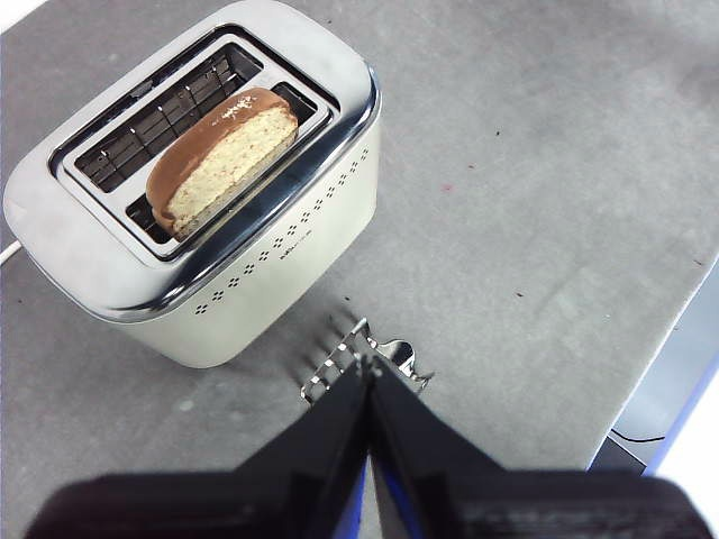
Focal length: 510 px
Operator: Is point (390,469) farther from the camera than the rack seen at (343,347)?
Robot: no
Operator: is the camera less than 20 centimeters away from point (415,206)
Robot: no
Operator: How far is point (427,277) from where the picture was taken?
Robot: Point (427,277) sits about 0.502 meters away.
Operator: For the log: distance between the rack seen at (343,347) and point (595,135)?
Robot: The distance is about 0.361 meters.
